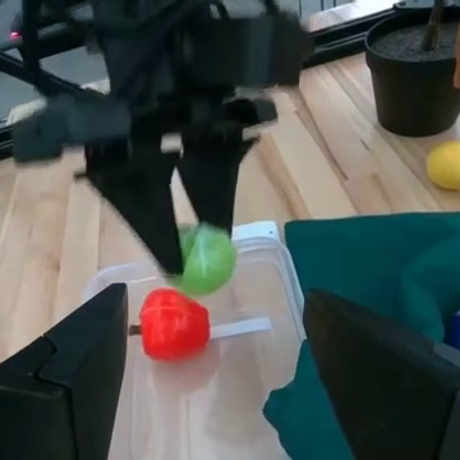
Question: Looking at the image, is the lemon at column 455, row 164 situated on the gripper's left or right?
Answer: Right.

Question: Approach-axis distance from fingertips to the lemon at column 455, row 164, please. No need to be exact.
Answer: 28cm.

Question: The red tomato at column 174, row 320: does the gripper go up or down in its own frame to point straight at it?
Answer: Down.

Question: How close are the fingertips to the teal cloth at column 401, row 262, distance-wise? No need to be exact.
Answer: 31cm.

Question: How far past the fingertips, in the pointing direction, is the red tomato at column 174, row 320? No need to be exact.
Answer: 18cm.

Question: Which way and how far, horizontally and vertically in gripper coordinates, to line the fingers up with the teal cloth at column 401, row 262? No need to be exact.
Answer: 19cm to the right; 9cm down.

